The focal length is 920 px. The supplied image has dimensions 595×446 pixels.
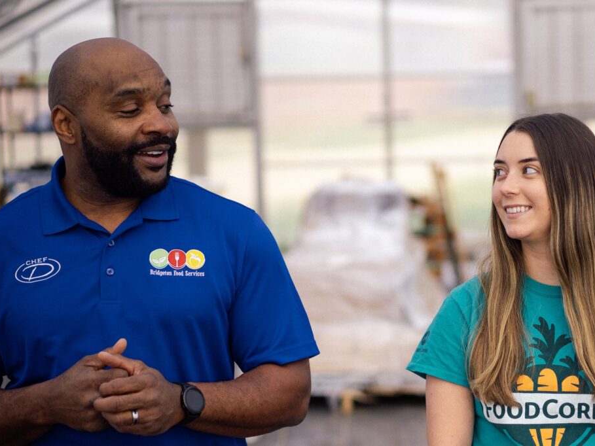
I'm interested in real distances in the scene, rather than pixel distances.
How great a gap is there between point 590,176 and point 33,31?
265 inches

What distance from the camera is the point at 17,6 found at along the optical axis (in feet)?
16.7

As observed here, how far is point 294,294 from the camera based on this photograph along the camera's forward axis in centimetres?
162

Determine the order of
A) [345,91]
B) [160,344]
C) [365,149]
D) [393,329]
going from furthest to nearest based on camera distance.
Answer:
[365,149] > [345,91] > [393,329] > [160,344]

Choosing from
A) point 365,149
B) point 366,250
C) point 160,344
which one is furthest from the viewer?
point 365,149

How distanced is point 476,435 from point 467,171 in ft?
37.2

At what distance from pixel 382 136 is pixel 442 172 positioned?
24.3 feet

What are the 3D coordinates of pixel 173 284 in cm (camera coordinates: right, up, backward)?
(-21, -10, -154)

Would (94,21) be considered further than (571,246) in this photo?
Yes

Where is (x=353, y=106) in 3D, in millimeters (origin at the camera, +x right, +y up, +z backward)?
(749, 1573, -12405)

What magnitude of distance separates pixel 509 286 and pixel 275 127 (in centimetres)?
1160

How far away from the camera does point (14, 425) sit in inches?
59.4

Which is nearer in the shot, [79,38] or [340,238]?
[340,238]

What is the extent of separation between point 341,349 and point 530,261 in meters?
3.06

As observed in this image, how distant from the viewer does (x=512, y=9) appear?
19.4ft

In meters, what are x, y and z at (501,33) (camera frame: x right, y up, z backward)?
(2.67, 2.47, -12.00)

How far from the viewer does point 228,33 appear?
5686mm

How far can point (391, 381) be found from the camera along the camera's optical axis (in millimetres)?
4326

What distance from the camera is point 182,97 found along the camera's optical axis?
18.6 ft

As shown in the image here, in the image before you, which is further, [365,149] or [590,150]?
[365,149]

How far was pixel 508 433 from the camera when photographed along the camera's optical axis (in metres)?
1.54

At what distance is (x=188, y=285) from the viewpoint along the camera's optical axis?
1.55 m

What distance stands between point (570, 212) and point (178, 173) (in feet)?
32.4
